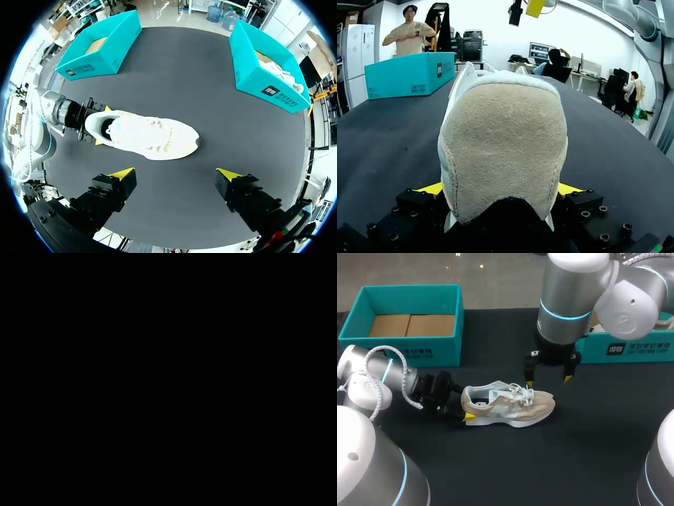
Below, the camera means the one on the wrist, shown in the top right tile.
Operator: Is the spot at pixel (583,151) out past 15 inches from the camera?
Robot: nope
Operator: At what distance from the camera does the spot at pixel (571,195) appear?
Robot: about 7.5 centimetres
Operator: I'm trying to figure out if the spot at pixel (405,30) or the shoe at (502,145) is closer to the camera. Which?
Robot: the shoe at (502,145)
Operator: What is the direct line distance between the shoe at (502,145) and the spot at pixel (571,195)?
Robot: about 5.4 centimetres
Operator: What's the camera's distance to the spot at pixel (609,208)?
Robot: about 11.5 centimetres
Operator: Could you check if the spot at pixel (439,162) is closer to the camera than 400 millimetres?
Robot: yep
